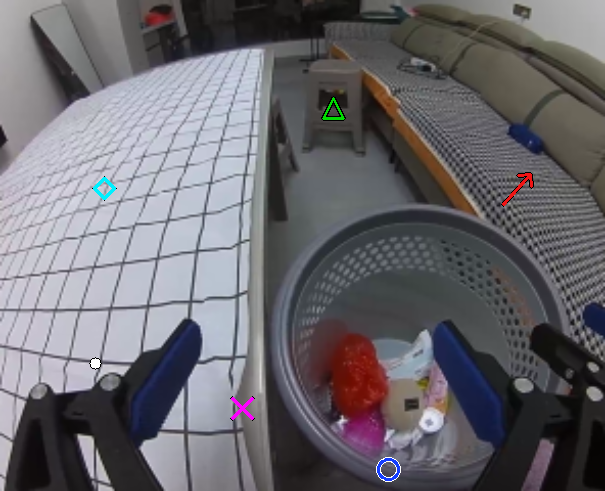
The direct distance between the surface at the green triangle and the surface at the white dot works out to one hundred sixty-one centimetres.
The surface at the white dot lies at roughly seventeen centimetres from the camera.
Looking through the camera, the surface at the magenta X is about fourteen centimetres away.
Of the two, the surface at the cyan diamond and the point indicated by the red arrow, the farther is the point indicated by the red arrow.
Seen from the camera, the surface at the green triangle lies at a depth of one hundred fifty centimetres.
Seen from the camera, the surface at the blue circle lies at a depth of thirteen centimetres.
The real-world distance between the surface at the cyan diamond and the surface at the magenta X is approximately thirty-three centimetres.
